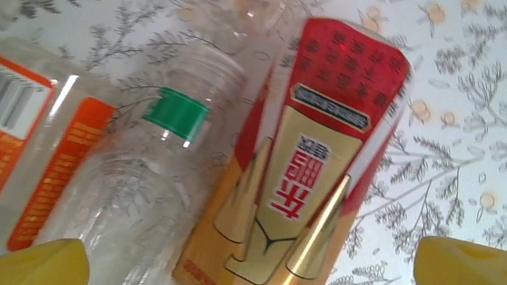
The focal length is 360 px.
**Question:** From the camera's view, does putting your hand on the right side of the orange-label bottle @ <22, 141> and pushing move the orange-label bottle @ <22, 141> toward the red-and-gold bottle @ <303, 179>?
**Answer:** no

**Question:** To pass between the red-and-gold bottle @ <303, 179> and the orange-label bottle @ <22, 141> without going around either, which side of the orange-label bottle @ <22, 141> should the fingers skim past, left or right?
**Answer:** right

